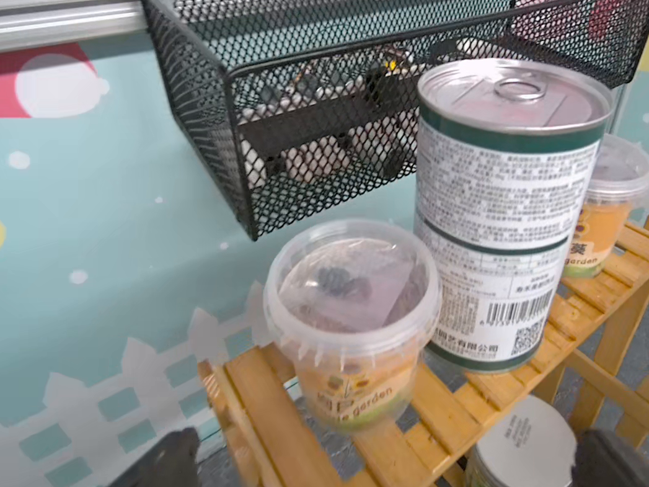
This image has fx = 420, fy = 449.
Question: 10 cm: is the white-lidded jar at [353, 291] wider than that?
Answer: Nope

